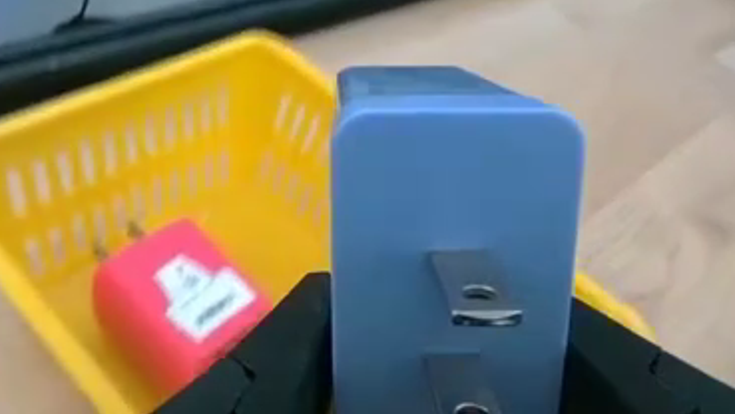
Input: How far back from point (164,413) is point (612,138) along the optical axis, in cm? Roughly is fine. Return JSON.
Output: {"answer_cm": 26}
Input: closer one? point (283,349) / point (156,18)
Return JSON.
Output: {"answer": "point (283,349)"}
Input: Point (315,78) — depth, in cm? Roughly is fine. Return JSON.
Output: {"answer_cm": 21}
